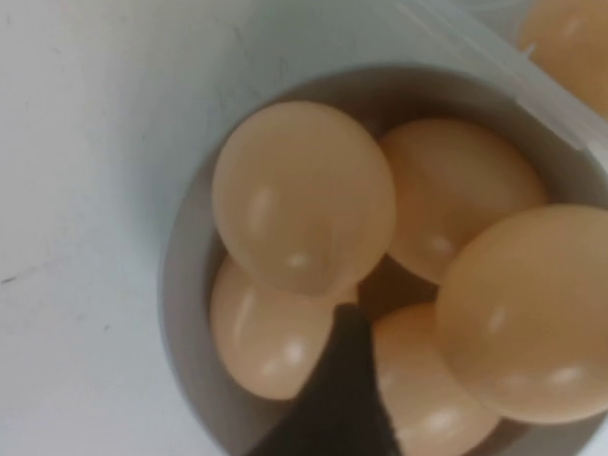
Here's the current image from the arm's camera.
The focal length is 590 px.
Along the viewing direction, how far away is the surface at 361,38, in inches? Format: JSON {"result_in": 7.7}
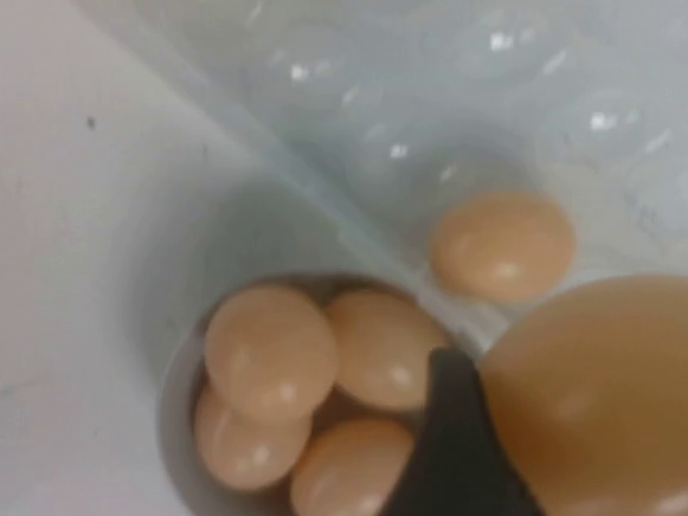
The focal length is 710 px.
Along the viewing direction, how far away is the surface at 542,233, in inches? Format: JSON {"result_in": 10.1}
